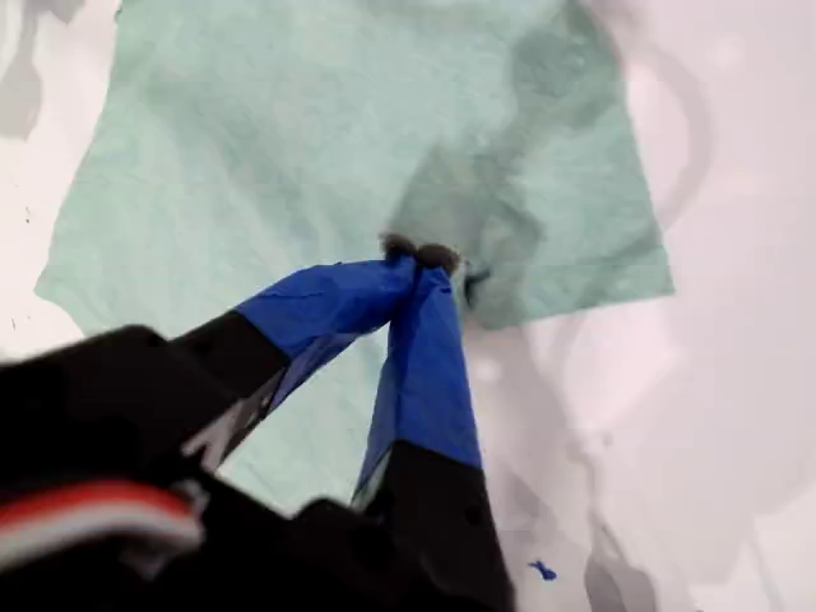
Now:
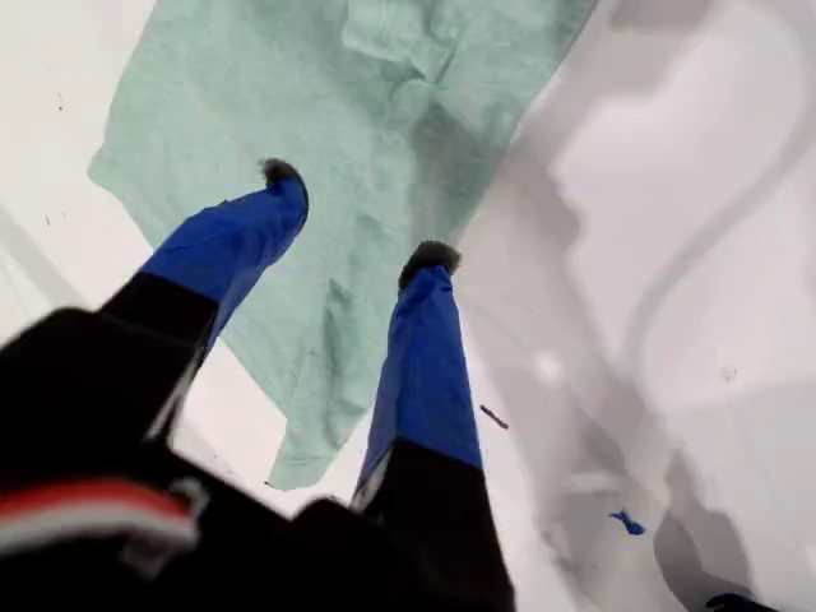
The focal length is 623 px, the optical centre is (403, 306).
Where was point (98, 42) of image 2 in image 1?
[64, 168]
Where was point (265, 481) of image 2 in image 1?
hidden
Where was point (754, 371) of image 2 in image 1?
[627, 433]
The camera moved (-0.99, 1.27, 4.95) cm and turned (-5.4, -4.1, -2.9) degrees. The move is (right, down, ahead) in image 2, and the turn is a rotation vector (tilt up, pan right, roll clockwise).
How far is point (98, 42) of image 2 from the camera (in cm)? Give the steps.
In image 1: (64, 168)
Lens distortion: small
Without the rotation = (64, 168) rotated by (5.4, 4.1, 2.9) degrees = (120, 95)
Shift in y = 95 - 42 = 53 px
Pixels from centre = 95 - 306 = -211 px
Depth = (focal length * move down - pixels from centre * move ahead) / shift = (623 * 1.27 - (-211) * 4.95) / 53 = (791.21 - (-1044.45)) / 53 = 1835.66 / 53 = 34.6 cm
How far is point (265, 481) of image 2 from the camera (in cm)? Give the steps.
In image 1: hidden, so can't triangulate
Depth ≈ 35.7 cm
